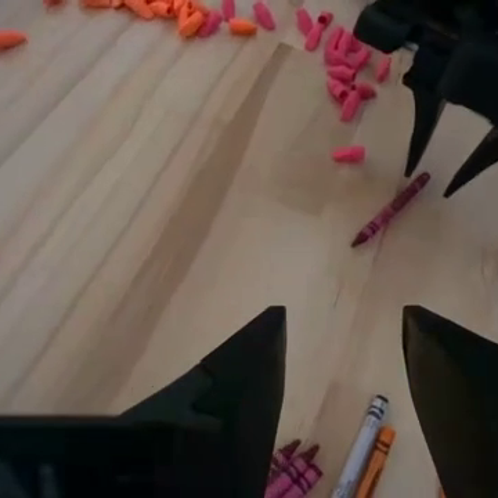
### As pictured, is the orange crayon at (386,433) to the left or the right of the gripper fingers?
right

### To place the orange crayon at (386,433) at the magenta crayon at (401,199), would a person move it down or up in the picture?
up

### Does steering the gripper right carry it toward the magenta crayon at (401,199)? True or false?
true

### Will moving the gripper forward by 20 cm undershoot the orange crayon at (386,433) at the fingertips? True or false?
false

